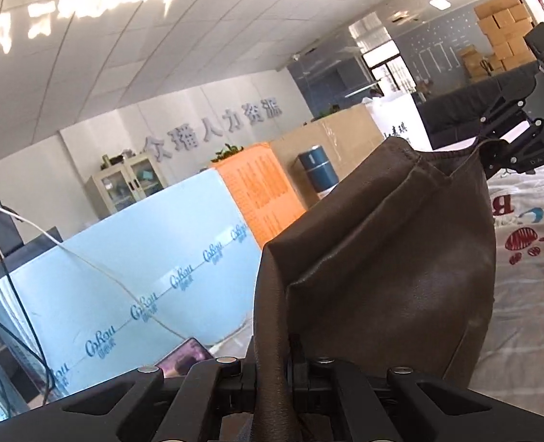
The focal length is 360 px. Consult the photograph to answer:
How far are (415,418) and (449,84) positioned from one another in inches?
241.72

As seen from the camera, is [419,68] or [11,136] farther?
[419,68]

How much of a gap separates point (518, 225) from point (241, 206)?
540 mm

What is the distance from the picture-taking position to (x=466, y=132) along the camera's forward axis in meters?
1.901

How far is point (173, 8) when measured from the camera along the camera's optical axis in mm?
2670

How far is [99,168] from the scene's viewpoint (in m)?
3.934

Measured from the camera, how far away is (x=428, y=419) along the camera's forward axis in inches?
2.47

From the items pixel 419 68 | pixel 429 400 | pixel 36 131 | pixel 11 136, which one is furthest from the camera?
pixel 419 68

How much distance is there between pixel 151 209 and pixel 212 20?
11.278ft

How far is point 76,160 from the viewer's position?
3764 mm

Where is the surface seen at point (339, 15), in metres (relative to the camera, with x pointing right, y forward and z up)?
(0.953, 4.616, 3.035)

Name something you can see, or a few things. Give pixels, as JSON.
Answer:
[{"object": "brown jacket", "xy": [393, 262]}]

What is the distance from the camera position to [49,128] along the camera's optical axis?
344.9cm

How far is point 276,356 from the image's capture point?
10.8 cm

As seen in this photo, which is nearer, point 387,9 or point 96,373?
point 96,373

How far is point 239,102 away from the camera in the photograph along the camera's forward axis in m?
5.586

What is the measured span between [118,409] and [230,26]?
4.219 m

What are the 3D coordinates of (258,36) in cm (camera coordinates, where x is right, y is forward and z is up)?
(-17.9, 431.3, 244.0)
